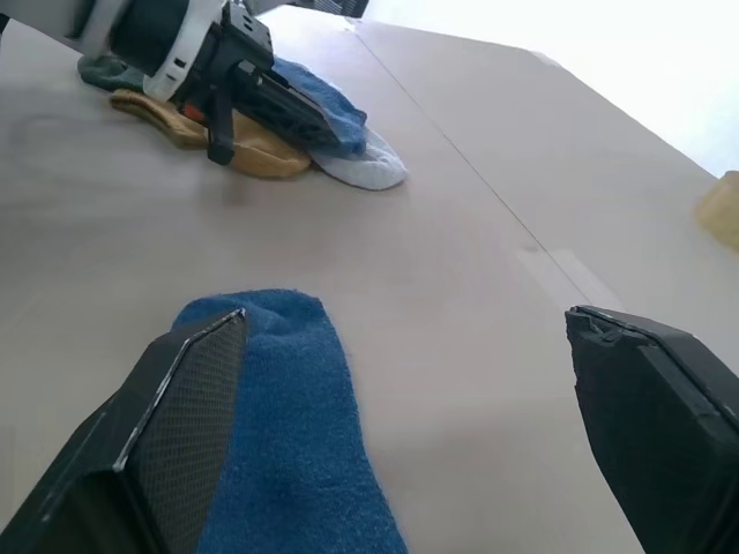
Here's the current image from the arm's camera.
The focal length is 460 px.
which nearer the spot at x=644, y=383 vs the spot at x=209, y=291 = spot at x=644, y=383
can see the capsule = no
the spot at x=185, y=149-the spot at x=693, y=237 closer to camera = spot at x=185, y=149
